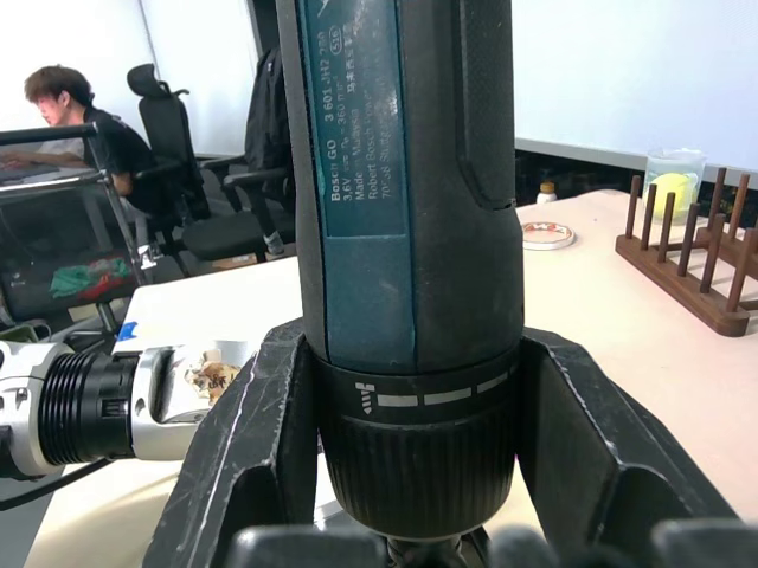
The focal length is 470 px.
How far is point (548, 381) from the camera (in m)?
0.074
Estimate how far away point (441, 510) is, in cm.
7.9
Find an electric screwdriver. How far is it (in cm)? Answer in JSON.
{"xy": [400, 89], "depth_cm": 6.4}
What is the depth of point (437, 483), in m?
0.077
